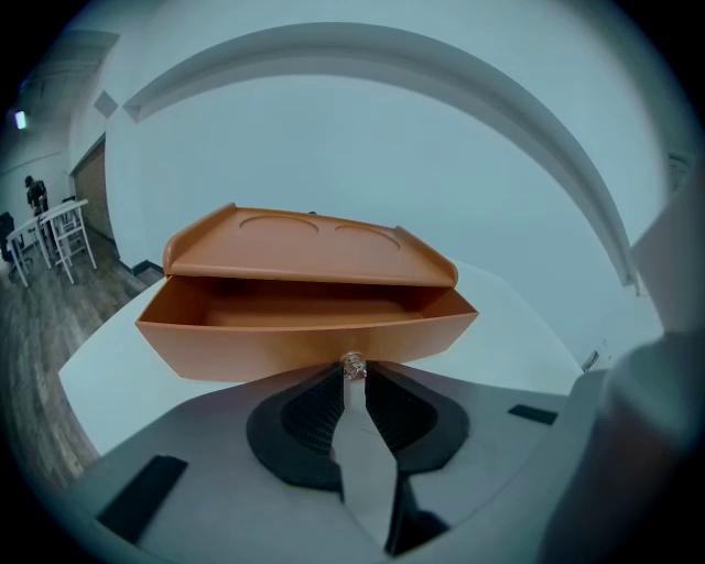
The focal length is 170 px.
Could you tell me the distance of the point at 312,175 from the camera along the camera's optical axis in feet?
2.042

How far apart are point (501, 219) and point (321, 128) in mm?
882

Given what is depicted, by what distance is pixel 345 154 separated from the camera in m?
0.569

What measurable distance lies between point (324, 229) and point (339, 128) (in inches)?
25.23

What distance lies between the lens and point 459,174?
54.7cm

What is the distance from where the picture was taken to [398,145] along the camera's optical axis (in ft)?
1.739

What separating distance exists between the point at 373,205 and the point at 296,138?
0.438 metres

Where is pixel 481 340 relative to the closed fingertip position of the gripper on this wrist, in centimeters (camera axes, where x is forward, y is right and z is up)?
(12.2, 20.8, -4.7)

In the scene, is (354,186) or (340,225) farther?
(354,186)

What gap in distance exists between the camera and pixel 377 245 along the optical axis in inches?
7.18

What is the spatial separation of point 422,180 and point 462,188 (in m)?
0.179

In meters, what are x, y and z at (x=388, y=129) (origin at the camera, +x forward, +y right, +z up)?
(0.501, 0.131, 0.585)

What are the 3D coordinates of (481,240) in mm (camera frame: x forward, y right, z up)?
(667, 608, 194)

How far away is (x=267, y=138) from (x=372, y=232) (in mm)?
768

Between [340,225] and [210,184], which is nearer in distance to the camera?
[340,225]

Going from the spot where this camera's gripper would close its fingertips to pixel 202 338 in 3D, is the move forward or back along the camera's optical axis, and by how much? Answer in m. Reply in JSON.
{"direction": "back", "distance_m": 0.025}

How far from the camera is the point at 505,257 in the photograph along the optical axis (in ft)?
2.162

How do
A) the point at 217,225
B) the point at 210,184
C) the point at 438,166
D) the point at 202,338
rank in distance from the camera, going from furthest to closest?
the point at 210,184, the point at 438,166, the point at 217,225, the point at 202,338

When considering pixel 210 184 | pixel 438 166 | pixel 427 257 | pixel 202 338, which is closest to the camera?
pixel 202 338

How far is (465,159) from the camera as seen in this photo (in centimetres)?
51.1

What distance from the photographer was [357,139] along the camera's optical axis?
1.750 feet

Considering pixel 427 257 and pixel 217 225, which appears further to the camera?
pixel 427 257

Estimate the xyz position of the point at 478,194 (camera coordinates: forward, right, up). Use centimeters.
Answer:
(57.2, 53.8, 37.7)

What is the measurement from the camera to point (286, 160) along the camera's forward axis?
593 mm

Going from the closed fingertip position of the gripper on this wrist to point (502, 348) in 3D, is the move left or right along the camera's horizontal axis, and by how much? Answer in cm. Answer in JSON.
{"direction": "right", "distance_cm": 25.3}

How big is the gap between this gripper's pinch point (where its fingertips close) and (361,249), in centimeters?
10.0

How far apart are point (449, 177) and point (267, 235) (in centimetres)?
73.9
